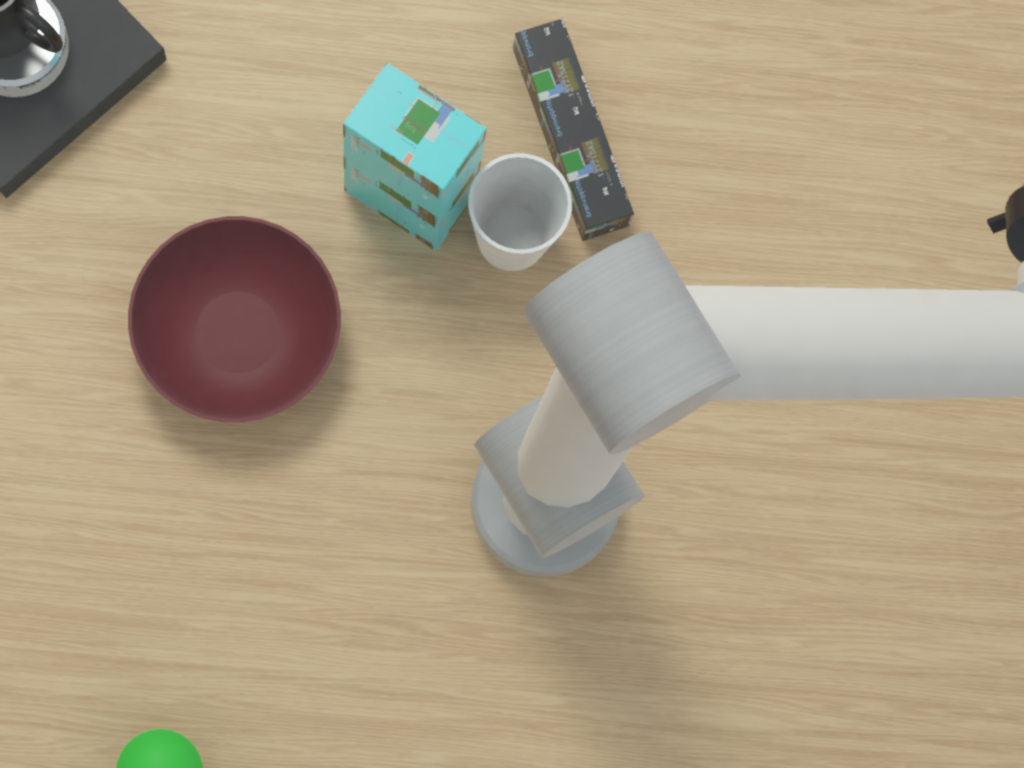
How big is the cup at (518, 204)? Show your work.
Physical size ≈ 8.6 cm
Opposite edges: (480, 247), (553, 166)
Size in the image = √((553 − 480)² + (247 − 166)²) = 109 px
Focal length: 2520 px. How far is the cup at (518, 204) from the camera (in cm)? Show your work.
Distance = focal length × physical size ÷ size in the image = 2520 × 8.6 ÷ 109 = 198.8 cm
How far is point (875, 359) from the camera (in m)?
1.519
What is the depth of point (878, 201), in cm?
209.5
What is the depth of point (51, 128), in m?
2.033
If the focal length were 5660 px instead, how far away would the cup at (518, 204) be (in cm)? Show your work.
Distance = focal length × physical size ÷ size in the image = 5660 × 8.6 ÷ 109 = 446.6 cm
